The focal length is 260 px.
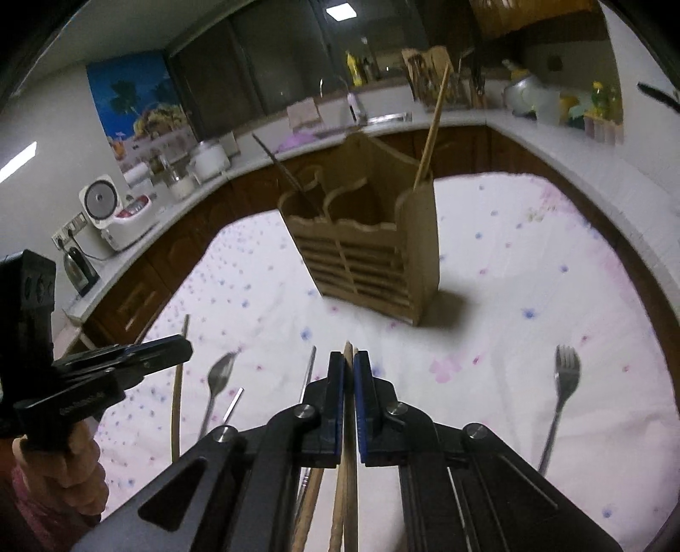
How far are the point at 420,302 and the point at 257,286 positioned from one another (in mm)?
262

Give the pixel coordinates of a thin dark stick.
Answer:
[285, 170]

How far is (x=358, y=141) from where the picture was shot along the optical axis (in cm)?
22.5

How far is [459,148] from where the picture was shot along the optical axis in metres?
0.986

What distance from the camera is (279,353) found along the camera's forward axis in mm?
288

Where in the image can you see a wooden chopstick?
(349, 463)

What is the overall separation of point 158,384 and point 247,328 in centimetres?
17.5

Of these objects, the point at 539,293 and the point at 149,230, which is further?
the point at 149,230

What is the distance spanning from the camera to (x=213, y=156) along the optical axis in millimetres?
1445

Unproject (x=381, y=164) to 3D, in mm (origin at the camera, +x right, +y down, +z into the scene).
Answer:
(35, -121, 229)

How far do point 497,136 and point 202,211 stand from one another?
144.0 centimetres

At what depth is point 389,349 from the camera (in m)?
0.251

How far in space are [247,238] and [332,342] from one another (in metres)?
0.396

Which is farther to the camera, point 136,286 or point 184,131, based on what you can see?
point 184,131

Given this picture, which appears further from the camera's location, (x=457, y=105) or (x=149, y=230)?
(x=457, y=105)

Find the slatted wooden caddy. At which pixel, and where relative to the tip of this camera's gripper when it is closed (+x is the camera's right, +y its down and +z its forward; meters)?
[370, 246], offset (0.021, -0.075, 0.094)

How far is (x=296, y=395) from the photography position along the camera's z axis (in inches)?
9.50

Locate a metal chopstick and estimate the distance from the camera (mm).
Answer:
(309, 370), 259 mm

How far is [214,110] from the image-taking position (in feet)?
5.401

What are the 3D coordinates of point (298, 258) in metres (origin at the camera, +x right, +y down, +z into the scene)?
(-0.077, -0.055, 0.429)

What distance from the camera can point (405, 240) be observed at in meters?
0.196
